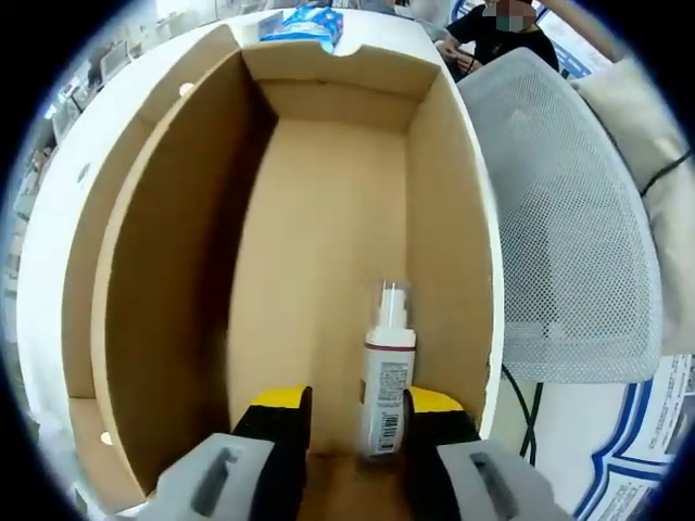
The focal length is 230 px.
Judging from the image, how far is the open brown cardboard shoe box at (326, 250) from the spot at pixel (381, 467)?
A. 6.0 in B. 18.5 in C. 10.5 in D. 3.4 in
A.
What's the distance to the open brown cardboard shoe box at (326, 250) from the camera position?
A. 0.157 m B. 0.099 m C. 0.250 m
A.
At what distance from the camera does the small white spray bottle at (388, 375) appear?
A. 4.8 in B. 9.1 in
A.
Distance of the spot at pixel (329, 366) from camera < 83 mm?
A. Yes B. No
B.
